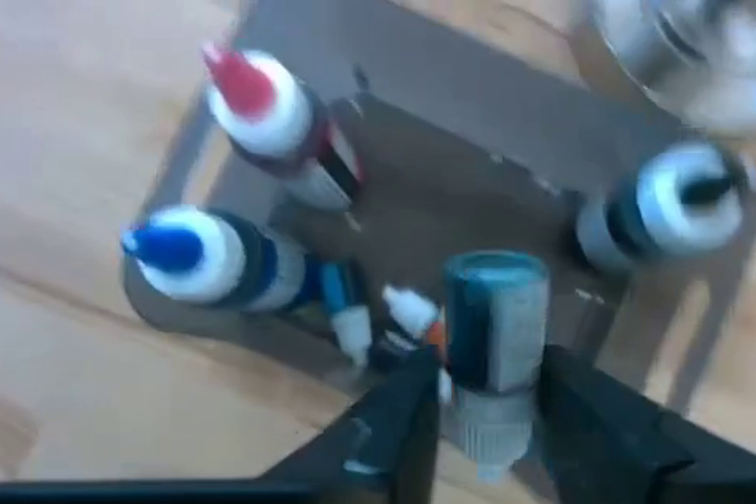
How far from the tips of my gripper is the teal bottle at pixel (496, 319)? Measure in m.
0.024
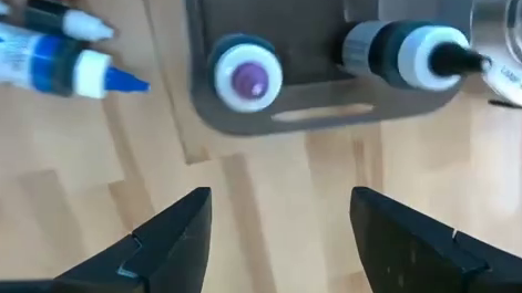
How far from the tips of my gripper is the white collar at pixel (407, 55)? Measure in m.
0.099
